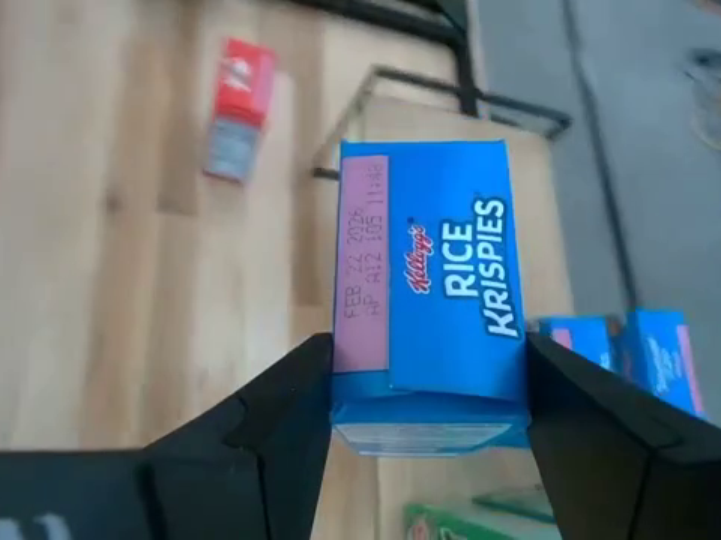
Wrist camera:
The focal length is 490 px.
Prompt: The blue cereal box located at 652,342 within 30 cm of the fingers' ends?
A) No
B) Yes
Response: B

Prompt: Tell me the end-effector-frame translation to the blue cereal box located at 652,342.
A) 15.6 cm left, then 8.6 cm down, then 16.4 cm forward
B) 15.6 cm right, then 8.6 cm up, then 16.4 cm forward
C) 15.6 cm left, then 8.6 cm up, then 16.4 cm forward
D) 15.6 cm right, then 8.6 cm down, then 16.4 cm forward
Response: D

